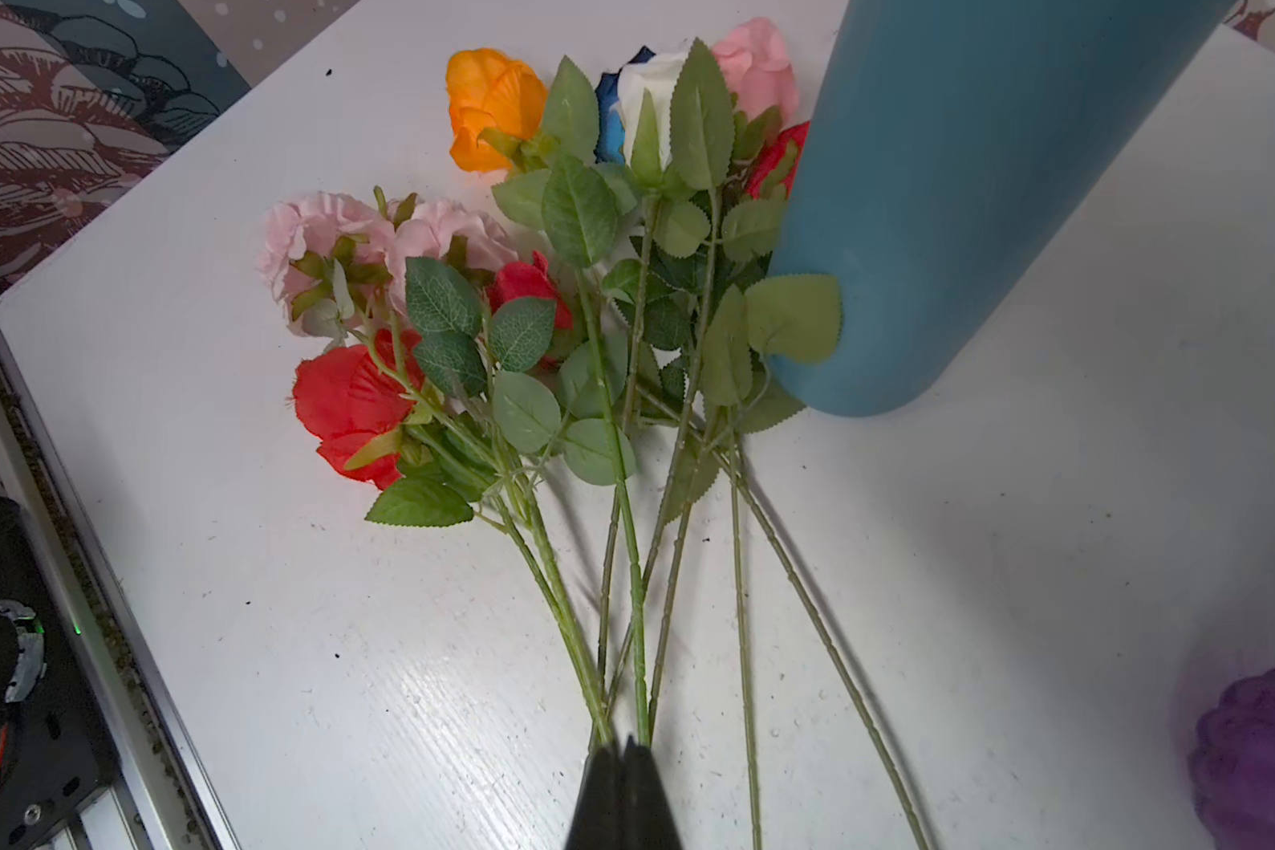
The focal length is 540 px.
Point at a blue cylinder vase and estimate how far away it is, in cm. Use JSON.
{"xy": [986, 95], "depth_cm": 12.1}
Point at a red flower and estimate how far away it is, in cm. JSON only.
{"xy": [349, 406], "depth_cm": 27.7}
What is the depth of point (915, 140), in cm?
13.9
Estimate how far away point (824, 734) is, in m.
0.259
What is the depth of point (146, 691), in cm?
32.5
